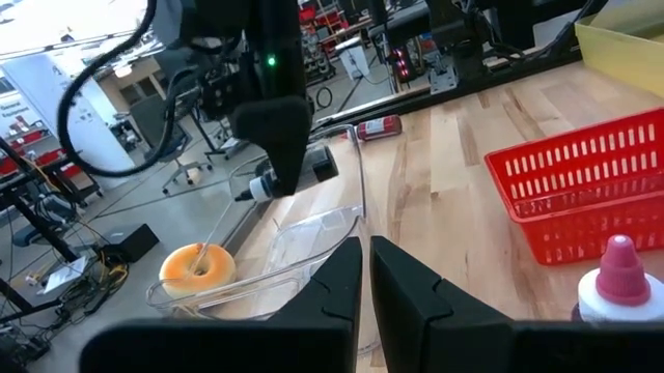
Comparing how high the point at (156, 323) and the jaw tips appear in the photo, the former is lower.
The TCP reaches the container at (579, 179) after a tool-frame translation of 21.5 cm right, 4.1 cm down and 19.7 cm forward.
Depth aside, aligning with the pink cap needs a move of 10.2 cm right and 2.4 cm down.
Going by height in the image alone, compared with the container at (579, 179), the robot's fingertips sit lower.
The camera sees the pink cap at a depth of 12.9 cm.
